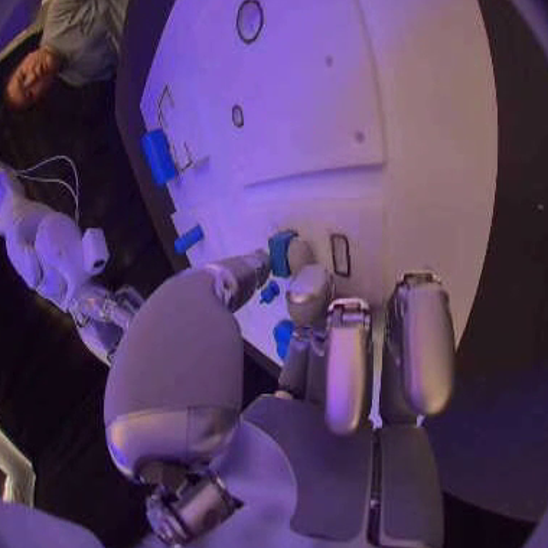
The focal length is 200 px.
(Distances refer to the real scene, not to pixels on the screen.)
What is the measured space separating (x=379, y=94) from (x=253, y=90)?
2.89 inches

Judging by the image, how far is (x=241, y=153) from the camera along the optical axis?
133 millimetres

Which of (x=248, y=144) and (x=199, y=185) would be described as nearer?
(x=248, y=144)

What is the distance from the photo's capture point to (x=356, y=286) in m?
0.115

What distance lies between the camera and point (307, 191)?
114mm

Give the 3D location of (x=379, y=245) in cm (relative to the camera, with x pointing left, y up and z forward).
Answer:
(-5.7, 1.3, 9.6)

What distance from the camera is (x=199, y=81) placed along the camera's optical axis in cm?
12.6

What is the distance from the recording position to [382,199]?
0.087 meters

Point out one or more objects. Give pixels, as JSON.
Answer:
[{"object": "board", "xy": [398, 84]}]

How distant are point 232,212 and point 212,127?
2.52 inches

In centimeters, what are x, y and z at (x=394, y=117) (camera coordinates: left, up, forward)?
(-5.3, 5.6, 6.7)

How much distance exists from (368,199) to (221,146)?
0.389ft

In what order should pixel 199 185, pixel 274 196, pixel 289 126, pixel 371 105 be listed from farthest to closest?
pixel 199 185 → pixel 274 196 → pixel 289 126 → pixel 371 105

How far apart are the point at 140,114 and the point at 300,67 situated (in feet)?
1.044

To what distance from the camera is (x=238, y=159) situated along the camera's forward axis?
0.137 meters

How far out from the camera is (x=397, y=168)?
0.076m

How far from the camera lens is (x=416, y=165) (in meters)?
0.070

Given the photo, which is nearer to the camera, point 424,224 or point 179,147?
point 424,224
